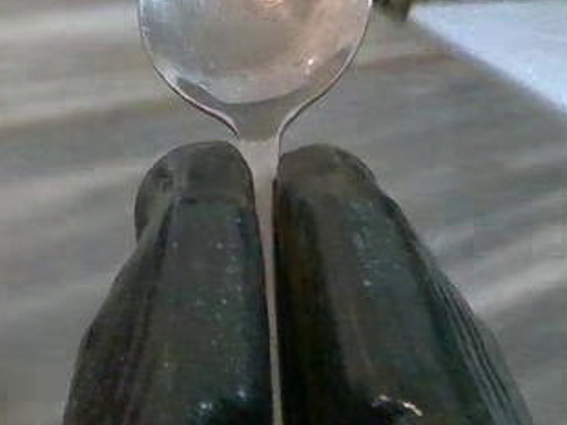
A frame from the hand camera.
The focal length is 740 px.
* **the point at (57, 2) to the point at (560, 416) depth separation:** 22.4 centimeters
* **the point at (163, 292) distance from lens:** 6.6 centimeters
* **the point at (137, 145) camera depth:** 28.3 centimeters
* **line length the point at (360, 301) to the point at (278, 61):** 6.2 centimeters
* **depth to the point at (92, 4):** 42.1 centimeters
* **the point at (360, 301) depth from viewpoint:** 6.7 centimeters
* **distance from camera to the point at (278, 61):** 12.0 centimeters
